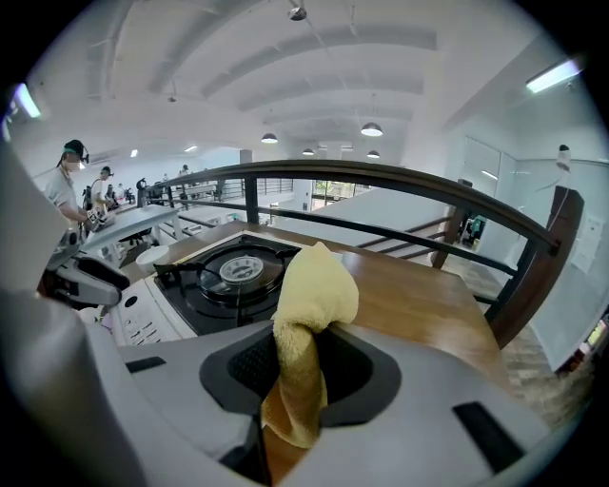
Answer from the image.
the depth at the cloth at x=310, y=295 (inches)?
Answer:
3.6 inches
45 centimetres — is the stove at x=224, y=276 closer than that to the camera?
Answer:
yes
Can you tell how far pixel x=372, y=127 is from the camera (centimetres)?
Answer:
251.4 centimetres
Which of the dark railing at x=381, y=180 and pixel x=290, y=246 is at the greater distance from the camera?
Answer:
the dark railing at x=381, y=180
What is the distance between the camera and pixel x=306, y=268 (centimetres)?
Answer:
10.7 centimetres
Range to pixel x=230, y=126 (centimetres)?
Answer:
340.6 centimetres
